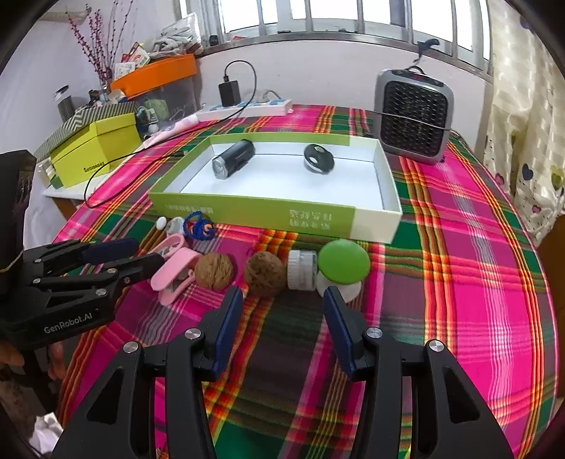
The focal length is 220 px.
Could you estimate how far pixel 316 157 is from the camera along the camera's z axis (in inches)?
9.50

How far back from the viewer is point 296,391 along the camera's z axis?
0.342 ft

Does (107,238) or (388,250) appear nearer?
(388,250)

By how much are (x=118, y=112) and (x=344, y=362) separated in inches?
24.72

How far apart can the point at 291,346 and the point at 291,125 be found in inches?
15.18

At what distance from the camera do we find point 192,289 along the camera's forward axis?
15.9cm

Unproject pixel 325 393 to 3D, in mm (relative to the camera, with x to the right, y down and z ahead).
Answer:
(26, 92, 102)

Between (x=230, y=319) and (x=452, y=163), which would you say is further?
(x=452, y=163)

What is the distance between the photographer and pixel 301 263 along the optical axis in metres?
0.138

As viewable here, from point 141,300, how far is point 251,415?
12.8cm

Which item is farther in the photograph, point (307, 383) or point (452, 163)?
point (452, 163)

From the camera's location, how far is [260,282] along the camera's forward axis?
0.136 meters

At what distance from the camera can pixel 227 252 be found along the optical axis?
181 millimetres

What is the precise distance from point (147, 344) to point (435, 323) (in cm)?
21.3

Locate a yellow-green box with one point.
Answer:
(95, 148)

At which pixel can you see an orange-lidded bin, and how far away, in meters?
(155, 76), 0.390 meters

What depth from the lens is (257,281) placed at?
0.137 meters

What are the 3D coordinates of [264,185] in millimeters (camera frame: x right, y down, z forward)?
(-19, -59, 242)

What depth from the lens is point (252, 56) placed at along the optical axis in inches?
18.76

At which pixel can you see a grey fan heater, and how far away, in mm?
[413,117], 220 mm
